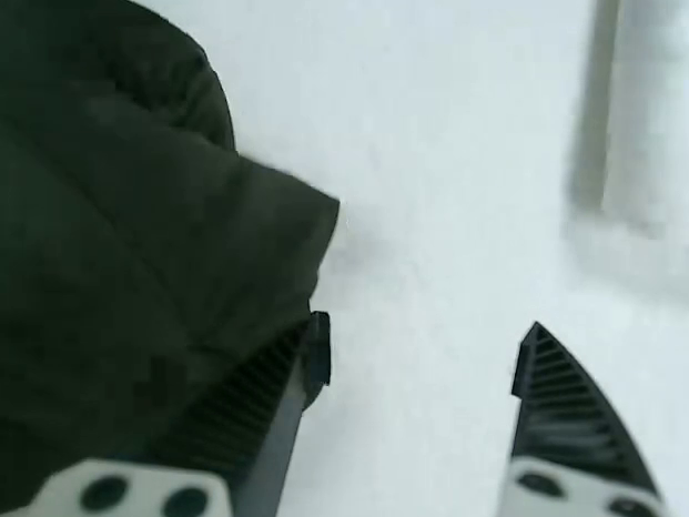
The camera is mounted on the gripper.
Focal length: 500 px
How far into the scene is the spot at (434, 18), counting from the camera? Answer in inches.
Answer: 7.5 in
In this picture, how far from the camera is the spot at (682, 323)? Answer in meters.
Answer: 0.181 m
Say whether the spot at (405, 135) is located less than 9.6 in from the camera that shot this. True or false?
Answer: true
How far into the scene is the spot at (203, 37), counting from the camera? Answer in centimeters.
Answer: 19.2 cm
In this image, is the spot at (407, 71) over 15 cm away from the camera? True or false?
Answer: true
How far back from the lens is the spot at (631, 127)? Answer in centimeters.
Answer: 16.7 cm
